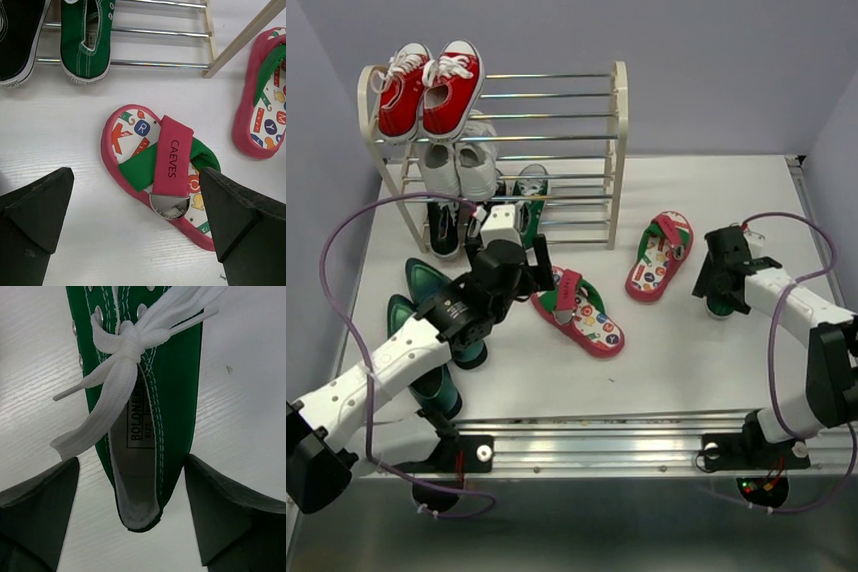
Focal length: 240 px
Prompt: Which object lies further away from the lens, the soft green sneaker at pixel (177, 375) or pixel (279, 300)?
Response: pixel (279, 300)

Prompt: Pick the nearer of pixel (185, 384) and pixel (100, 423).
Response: pixel (100, 423)

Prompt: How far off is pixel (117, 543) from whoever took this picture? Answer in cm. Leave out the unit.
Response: 21.4

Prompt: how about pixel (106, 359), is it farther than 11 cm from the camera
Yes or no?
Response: no

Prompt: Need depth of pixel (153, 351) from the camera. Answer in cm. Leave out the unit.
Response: 11.2

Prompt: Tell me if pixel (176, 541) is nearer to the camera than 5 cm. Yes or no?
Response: no

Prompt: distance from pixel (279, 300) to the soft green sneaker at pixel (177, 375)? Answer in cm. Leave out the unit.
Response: 9.8

